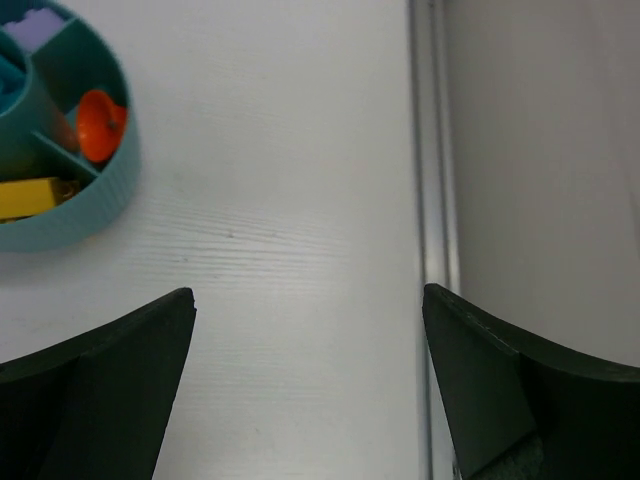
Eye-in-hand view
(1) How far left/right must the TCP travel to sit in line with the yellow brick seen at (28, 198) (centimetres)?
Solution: left by 15.9
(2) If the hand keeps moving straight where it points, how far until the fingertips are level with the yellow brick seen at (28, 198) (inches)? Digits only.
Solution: 3.1
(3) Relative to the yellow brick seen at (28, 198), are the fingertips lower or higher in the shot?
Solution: lower
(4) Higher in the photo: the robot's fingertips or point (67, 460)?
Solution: the robot's fingertips
